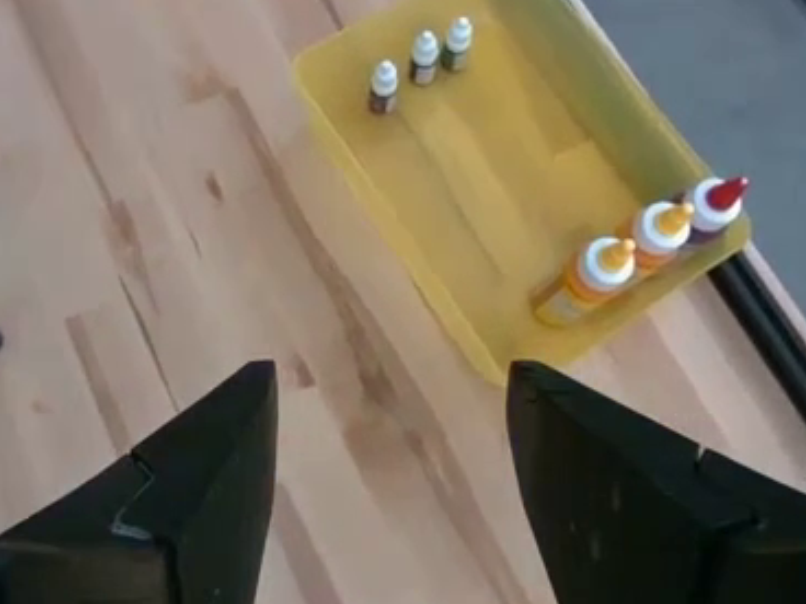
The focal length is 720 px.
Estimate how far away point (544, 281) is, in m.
0.48
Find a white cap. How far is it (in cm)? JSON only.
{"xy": [384, 75], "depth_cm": 48.1}
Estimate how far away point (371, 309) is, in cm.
47.7
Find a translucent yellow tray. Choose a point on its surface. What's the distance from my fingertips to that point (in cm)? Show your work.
Where the fingertips would meet: at (409, 398), depth ≈ 10.9 cm
Translucent yellow tray: at (522, 154), depth ≈ 51.2 cm
Forward = object depth - fingertip depth = 51.2 - 10.9 = 40.3 cm
Right of the fingertips ≈ 12.0 cm
Down from the fingertips ≈ -10.6 cm
Total distance = √(forward² + right² + down²) = √(40.3² + 12.0² + (-10.6)²) = 43.4 cm
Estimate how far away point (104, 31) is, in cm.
53.7
